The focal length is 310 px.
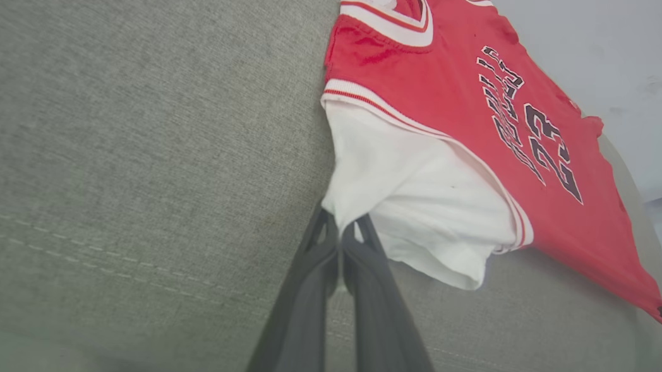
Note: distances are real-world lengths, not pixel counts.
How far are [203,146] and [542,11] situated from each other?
0.747 m

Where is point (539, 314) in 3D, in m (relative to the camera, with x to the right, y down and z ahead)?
(0.195, 0.121, 0.275)

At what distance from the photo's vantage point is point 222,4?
0.570ft

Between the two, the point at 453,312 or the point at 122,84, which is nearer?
the point at 122,84

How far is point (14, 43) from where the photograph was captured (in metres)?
0.126

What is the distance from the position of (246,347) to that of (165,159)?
9.4 cm

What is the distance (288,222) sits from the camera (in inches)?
6.49

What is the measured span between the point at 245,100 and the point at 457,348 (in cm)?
21.6

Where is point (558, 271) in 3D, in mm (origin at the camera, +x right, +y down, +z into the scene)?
(239, 91, 306)

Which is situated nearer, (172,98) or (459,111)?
(172,98)

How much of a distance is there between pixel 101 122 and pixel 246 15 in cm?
9.7

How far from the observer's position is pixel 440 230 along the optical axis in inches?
6.34

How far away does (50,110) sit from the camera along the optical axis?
0.127 meters

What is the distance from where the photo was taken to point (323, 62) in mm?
197

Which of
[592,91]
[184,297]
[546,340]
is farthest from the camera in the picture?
[592,91]

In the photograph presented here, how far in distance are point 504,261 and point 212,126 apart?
0.256 metres

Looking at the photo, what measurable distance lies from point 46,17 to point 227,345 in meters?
0.164

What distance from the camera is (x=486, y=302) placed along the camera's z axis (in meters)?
0.239

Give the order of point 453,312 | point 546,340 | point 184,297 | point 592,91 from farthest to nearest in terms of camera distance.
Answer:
1. point 592,91
2. point 546,340
3. point 453,312
4. point 184,297

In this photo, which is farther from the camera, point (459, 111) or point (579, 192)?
point (579, 192)

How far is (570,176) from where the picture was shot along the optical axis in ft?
1.052

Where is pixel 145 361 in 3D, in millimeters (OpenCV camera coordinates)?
(-75, 72, 129)

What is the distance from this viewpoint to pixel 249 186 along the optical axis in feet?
0.522
